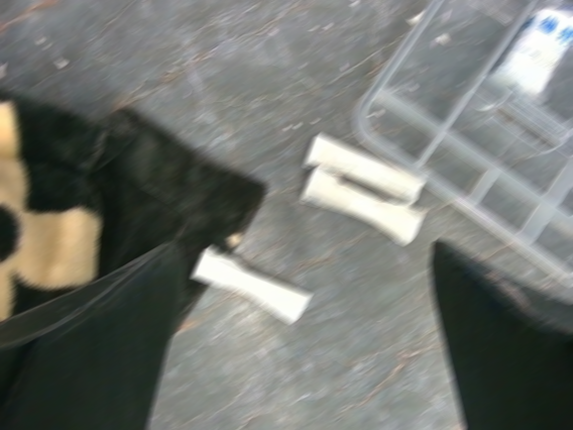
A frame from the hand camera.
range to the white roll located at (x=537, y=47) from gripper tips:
9 inches.
